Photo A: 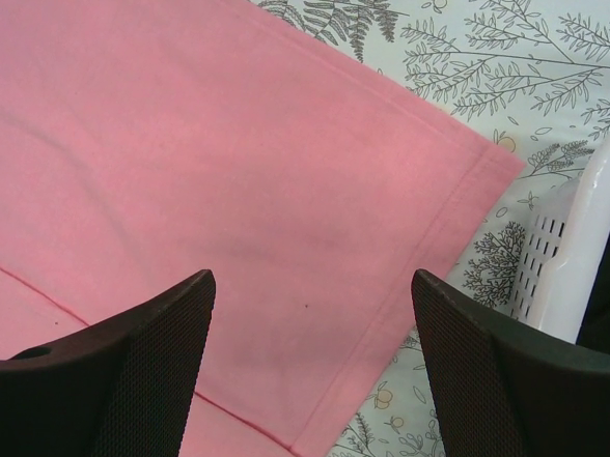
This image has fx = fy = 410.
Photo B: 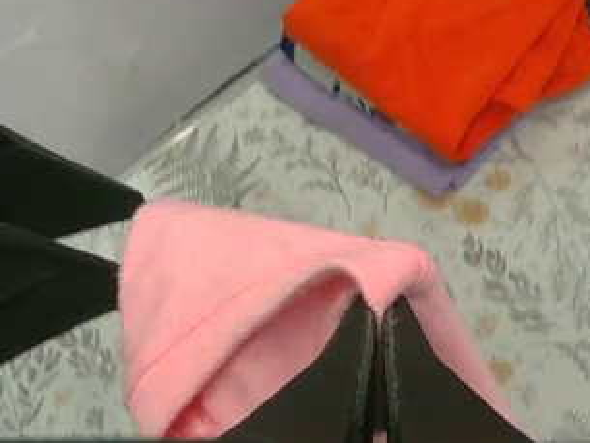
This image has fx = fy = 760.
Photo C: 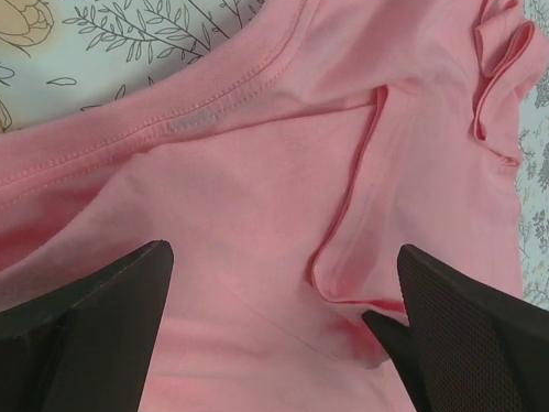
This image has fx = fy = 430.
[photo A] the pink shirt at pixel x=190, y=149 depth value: 232 millimeters
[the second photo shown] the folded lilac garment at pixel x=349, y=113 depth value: 701 millimeters
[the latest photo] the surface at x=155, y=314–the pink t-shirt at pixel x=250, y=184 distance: 74 millimeters
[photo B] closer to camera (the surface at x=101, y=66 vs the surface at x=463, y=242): The surface at x=463, y=242
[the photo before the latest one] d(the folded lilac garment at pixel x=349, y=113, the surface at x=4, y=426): 398 millimeters
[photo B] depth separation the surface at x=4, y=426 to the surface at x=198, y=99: 201 millimeters
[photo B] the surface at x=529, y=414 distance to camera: 532 millimeters
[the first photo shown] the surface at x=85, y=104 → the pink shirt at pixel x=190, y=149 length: 64 millimeters
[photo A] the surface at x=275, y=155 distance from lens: 231 millimeters
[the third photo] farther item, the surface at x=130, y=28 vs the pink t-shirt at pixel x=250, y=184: The pink t-shirt at pixel x=250, y=184
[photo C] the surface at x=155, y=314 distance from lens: 135 millimeters
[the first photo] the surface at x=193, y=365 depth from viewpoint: 126 millimeters
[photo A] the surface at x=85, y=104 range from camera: 230 millimeters
